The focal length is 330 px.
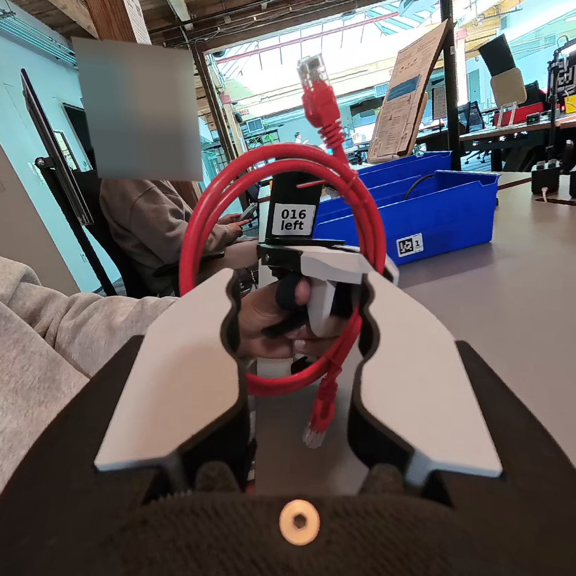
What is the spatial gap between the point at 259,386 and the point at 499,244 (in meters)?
0.491

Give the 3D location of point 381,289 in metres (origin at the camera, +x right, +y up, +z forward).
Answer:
(0.033, -0.001, 0.115)

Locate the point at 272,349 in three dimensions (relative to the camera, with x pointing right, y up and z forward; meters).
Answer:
(-0.013, -0.054, 0.288)

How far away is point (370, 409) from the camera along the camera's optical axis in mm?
72

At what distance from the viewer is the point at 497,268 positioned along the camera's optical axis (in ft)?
1.430

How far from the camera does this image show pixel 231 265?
1.212m

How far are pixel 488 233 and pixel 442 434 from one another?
54.3 cm

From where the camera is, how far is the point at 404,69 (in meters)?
1.305

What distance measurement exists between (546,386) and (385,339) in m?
0.232

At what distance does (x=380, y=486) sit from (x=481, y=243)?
0.561 metres

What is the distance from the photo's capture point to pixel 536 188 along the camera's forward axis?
687mm

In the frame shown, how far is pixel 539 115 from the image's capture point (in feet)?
7.062

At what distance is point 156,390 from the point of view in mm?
77

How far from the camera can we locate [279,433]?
27.4 centimetres

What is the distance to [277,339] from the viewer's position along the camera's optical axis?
0.289 metres

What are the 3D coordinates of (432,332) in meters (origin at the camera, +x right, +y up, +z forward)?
(0.042, -0.013, 0.094)
